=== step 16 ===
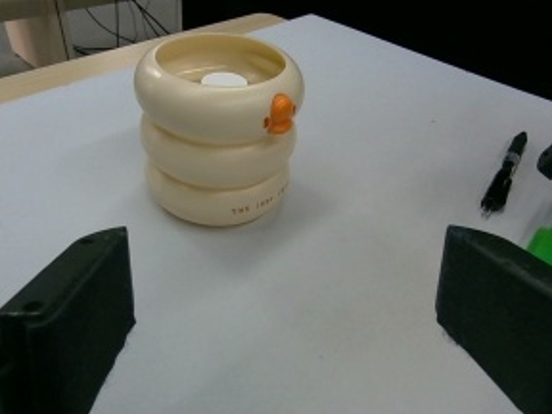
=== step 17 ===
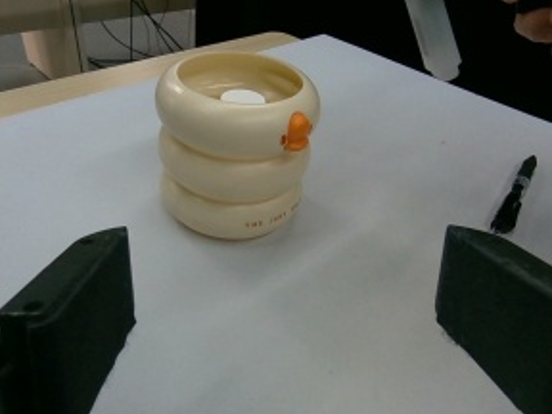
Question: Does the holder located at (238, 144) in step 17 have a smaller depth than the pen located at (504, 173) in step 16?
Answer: Yes.

